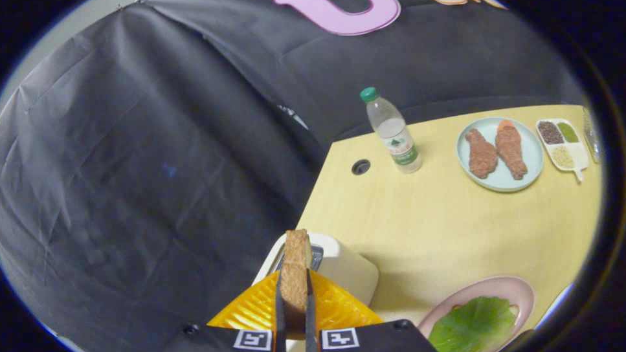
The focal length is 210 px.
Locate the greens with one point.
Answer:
(473, 326)

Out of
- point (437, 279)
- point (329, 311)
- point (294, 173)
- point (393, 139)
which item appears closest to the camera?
point (329, 311)

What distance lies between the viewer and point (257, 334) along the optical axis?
0.185 ft

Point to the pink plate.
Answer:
[509, 292]

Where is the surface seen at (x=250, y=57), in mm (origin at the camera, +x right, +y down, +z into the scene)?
(-198, -465, 593)

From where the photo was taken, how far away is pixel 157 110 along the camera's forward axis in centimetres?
49.8

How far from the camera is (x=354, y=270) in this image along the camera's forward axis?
251 mm

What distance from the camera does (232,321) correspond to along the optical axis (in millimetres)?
69

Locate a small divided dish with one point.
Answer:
(562,142)

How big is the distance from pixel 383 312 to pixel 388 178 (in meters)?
0.34

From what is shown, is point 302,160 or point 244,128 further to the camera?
point 302,160

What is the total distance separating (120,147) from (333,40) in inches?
28.28

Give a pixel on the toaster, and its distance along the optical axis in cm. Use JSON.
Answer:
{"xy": [340, 266], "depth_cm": 22.8}

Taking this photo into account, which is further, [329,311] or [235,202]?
[235,202]

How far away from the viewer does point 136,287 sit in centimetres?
40.6

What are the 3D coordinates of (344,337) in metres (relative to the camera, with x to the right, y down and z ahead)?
(0.014, 0.070, 0.057)

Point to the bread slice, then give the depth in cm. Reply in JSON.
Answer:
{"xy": [296, 273], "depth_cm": 11.3}

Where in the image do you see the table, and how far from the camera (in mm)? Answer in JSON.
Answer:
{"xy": [428, 222], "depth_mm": 343}

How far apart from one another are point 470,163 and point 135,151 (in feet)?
2.78

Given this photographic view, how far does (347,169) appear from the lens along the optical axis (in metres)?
0.61

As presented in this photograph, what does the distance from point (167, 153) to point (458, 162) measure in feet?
2.50

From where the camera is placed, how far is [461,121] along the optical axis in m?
0.44

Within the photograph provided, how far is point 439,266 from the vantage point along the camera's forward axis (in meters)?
0.27
